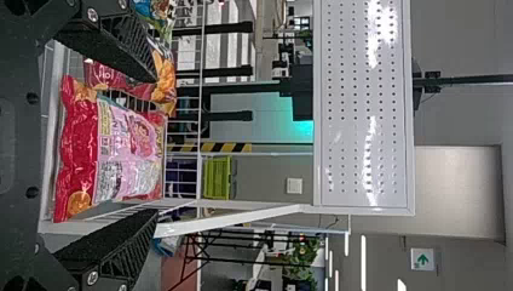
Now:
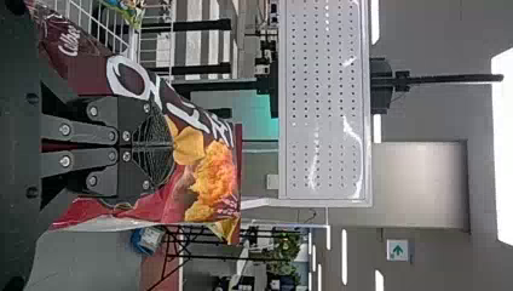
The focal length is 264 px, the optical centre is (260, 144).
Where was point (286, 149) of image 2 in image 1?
[321, 152]
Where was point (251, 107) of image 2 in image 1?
[272, 110]
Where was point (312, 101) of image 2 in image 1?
[350, 101]
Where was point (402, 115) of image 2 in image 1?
[427, 118]
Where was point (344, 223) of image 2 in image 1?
[364, 230]
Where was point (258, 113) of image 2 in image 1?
[279, 116]
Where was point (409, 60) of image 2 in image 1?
[435, 61]
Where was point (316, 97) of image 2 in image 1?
[354, 97]
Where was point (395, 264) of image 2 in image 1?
[419, 274]
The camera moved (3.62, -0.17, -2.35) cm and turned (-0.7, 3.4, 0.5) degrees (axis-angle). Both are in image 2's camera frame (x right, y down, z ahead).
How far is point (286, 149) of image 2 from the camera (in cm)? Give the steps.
Same point in image 1: (321, 152)
Lens distortion: small
With the camera's turn undone = (321, 152) rotated by (0.7, -3.4, -0.5) degrees = (305, 148)
Parallax in x = 305 - 286 = 19 px
Pixels from centre = 305 - 260 = 45 px
Depth = (focal length * move right - pixels from centre * move ahead) / parallax = (264 * 3.62 - 45 * (-2.35)) / 19 = (955.68 - (-105.75)) / 19 = 1061.43 / 19 = 55.9 cm
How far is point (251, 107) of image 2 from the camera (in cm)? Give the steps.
Same point in image 1: (272, 110)
Lens distortion: small
With the camera's turn undone = (272, 110) rotated by (0.7, -3.4, -0.5) degrees = (256, 107)
Parallax in x = 256 - 251 = 5 px, too small to triangulate
Depth ≈ 228.6 cm
